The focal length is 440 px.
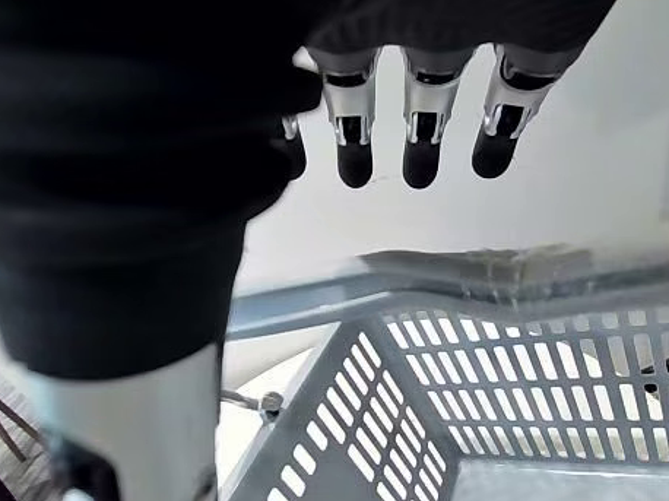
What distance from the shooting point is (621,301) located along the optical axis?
0.132 meters

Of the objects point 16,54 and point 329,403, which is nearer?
point 16,54

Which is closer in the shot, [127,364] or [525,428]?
[127,364]

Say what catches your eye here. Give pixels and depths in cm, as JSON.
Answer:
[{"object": "basket", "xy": [589, 494], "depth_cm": 31.5}]

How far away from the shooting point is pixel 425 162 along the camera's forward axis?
0.639 feet

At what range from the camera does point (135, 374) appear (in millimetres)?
71

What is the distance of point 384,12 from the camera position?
80 mm

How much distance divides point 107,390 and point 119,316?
15 millimetres

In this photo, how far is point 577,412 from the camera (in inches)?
12.37

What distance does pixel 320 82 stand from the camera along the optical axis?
7.3 centimetres

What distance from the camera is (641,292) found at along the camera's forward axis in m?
0.128

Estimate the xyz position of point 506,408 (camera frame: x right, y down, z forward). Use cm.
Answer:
(13.9, 12.7, 35.4)

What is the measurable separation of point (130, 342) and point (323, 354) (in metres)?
0.244

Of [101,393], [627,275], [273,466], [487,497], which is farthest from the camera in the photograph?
[487,497]

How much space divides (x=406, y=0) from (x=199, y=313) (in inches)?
2.57

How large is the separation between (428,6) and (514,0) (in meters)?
0.015

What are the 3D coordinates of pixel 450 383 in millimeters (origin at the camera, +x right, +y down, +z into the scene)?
(92, 105, 346)

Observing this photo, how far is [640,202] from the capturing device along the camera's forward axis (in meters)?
0.587
